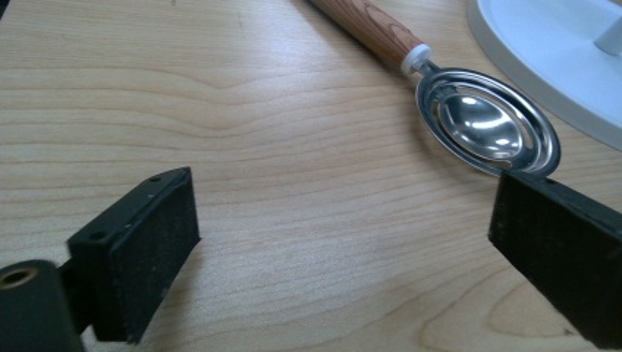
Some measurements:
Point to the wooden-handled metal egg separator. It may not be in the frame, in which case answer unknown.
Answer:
(489, 132)
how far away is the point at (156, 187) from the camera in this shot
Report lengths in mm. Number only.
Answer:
74
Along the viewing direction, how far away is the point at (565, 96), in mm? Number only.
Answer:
184
